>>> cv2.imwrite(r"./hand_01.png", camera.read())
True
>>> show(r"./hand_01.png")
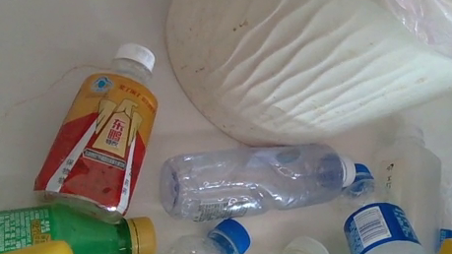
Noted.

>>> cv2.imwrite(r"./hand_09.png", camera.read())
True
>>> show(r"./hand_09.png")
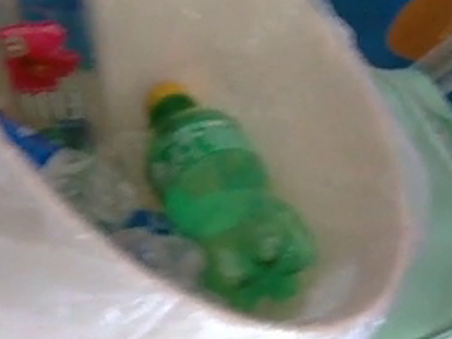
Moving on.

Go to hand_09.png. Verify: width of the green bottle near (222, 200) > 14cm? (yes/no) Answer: no
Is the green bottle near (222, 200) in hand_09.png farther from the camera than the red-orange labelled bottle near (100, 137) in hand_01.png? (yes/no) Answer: yes
